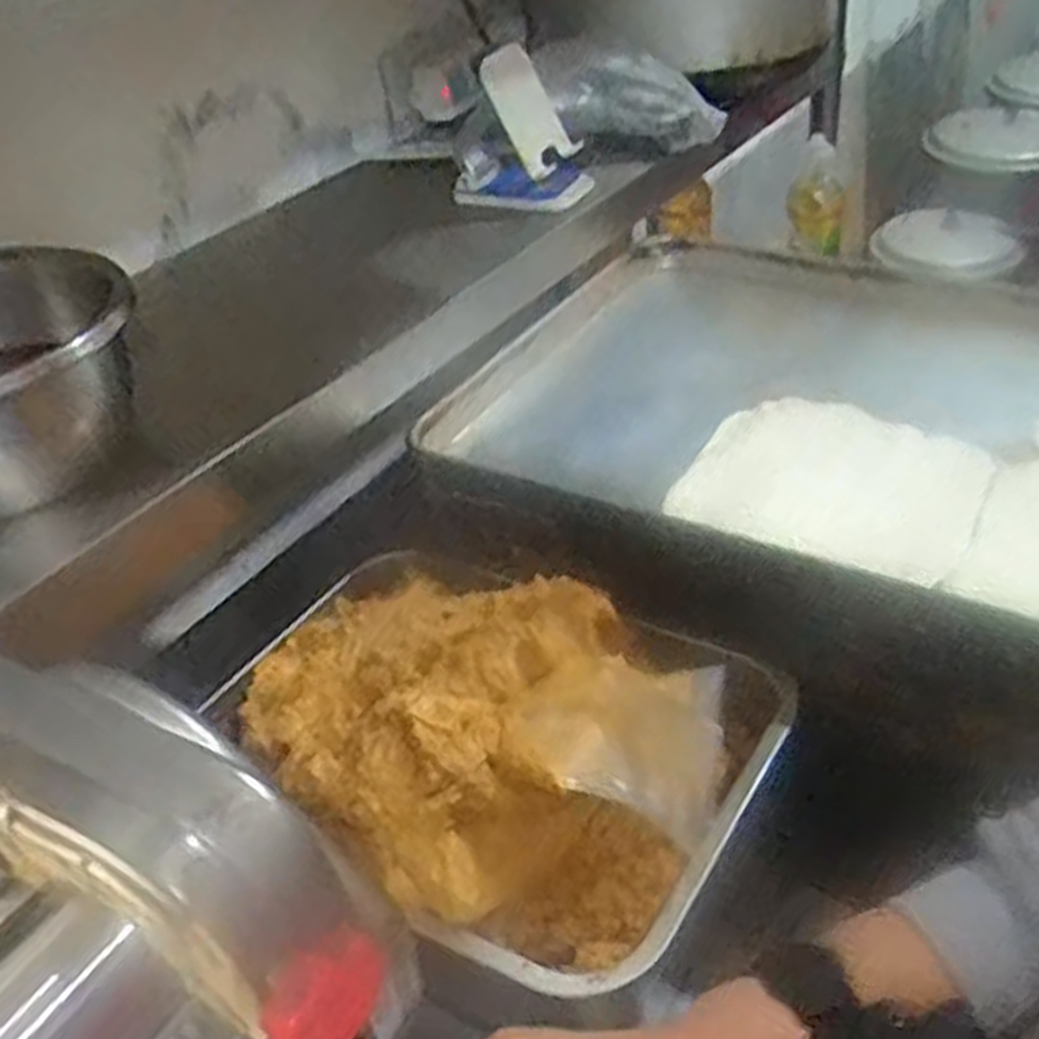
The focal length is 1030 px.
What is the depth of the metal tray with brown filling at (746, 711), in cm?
62.2
